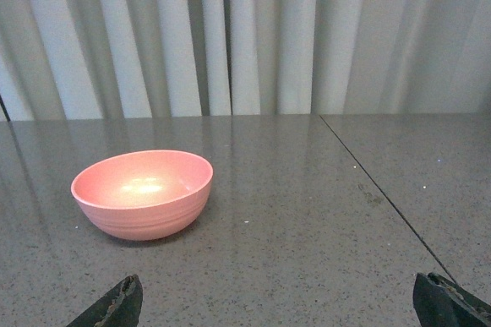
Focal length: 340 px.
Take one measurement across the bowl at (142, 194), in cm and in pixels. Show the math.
Actual size ≈ 11.7 cm
Edge pixels: (75, 199), (210, 191)
Apparent size = √((210 − 75)² + (199 − 191)²) = 135 px
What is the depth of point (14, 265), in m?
0.301
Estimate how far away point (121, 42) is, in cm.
63.7
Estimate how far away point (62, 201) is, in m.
0.405
